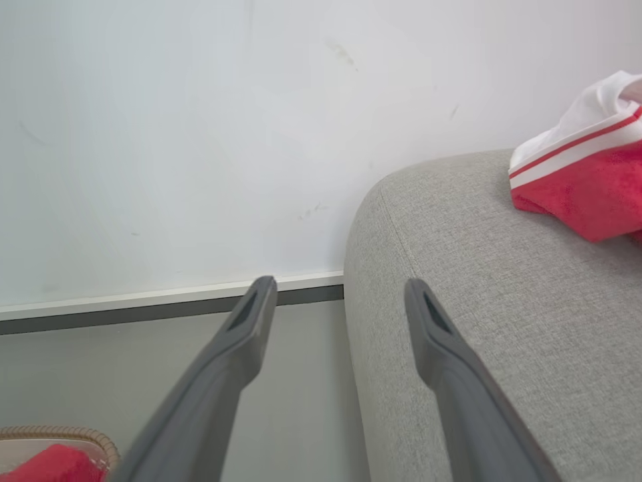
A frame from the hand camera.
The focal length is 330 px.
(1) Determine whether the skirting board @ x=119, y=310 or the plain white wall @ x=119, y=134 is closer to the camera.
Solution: The plain white wall.
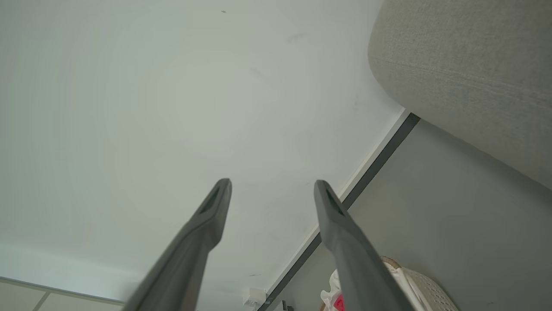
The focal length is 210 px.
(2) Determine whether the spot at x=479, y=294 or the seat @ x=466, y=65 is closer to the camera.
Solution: The seat @ x=466, y=65.
